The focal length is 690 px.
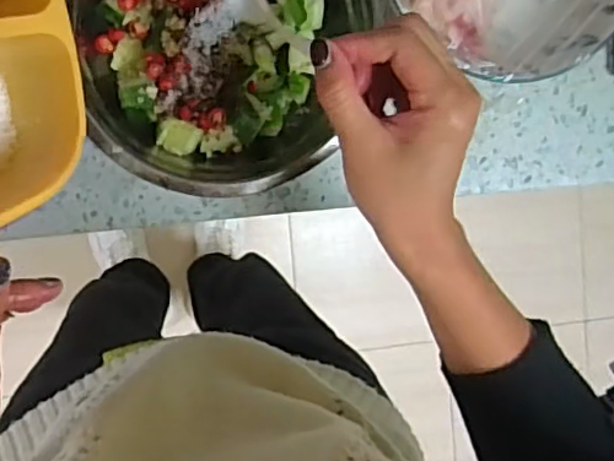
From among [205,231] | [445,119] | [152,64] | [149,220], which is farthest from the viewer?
[205,231]

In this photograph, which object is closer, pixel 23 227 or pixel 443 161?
pixel 443 161

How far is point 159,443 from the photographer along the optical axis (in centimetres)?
34.4

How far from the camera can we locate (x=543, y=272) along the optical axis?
1485 millimetres

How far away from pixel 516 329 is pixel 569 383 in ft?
0.153

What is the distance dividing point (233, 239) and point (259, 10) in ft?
3.039

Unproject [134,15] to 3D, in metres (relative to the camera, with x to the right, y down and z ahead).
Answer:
(-0.111, -0.139, 0.426)

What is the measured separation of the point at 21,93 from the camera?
0.994ft

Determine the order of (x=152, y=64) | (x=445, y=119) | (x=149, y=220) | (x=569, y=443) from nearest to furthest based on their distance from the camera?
(x=445, y=119) < (x=569, y=443) < (x=152, y=64) < (x=149, y=220)

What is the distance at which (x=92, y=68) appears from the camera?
0.429 m

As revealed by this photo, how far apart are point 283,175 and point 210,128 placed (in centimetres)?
6.1

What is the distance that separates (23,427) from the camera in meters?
0.497

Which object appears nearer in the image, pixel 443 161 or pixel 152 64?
pixel 443 161

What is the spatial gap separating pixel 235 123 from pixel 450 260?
182 mm

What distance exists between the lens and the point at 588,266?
1.468 metres

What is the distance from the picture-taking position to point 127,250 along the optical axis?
121.7 centimetres

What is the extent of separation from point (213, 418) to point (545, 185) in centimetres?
31.0

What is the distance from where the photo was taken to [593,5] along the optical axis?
451 millimetres

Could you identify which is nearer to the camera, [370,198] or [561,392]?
[370,198]

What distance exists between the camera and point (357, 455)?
0.298 m

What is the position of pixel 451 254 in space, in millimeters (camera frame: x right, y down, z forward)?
(69, 11, 336)

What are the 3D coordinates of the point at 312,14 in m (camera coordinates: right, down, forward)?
(0.004, -0.148, 0.457)

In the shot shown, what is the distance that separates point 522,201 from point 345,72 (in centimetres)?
123.0
